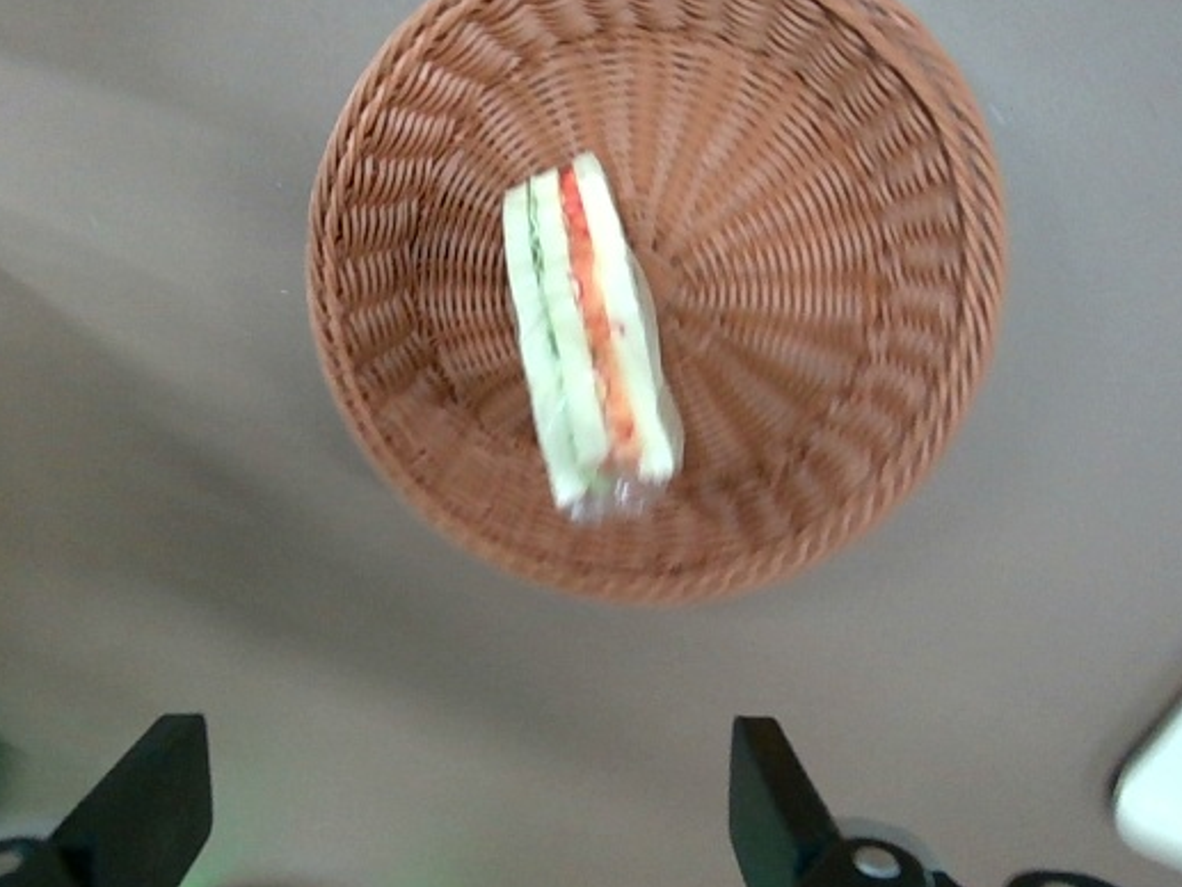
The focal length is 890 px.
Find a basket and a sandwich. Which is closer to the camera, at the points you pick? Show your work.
Basket: pixel (812, 184), depth ≈ 38.9 cm
Sandwich: pixel (593, 339), depth ≈ 35.0 cm
Comparison: 35.0 < 38.9
Closer: sandwich
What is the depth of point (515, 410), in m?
0.446
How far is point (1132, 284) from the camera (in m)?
0.399
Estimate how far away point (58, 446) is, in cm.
50.0
